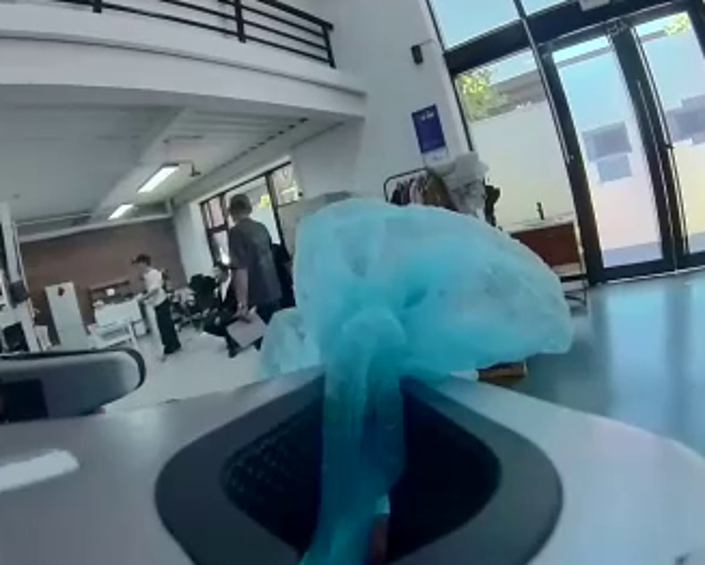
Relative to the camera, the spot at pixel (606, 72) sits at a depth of 2.0m.
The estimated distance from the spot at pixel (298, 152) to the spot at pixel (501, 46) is 2.8m.
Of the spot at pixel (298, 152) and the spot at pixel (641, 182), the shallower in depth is the spot at pixel (641, 182).
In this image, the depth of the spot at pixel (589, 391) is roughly 1.5m.
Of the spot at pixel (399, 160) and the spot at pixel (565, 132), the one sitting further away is the spot at pixel (399, 160).
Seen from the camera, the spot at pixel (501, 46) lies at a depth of 2.4m.
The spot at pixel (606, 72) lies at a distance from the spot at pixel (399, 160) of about 2.2m.
